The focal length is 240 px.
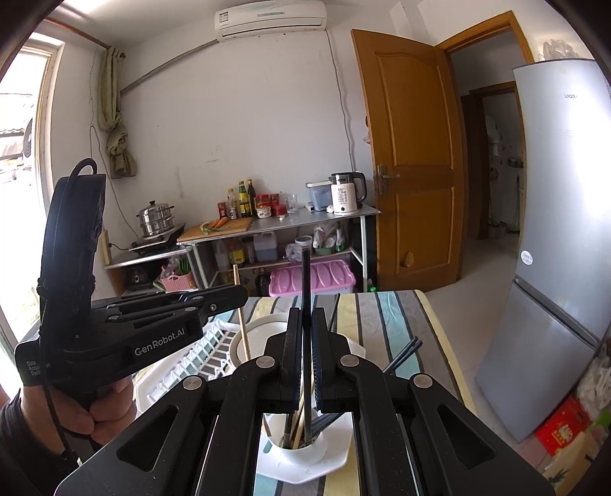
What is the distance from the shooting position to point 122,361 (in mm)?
74

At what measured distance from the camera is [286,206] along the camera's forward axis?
161.3 centimetres

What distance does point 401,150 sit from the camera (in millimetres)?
1280

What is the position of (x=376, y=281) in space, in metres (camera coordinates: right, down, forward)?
(0.517, 0.178, 1.610)

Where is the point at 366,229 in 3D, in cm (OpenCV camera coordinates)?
(40.3, -17.2, 146.4)

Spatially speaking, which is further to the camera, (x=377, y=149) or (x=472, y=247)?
(x=472, y=247)

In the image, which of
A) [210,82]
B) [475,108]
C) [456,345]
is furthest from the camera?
[475,108]

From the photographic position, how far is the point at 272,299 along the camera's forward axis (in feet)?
2.015

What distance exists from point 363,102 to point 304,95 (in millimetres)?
451

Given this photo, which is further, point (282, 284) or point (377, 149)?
point (282, 284)

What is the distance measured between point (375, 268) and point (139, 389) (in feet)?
5.030

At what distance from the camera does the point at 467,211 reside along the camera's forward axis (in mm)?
1528

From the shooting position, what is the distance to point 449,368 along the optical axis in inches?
12.44

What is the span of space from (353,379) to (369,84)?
1.551 metres

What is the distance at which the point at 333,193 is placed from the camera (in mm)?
1310

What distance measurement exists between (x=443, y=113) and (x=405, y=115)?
0.351m

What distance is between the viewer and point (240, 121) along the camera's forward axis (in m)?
1.447
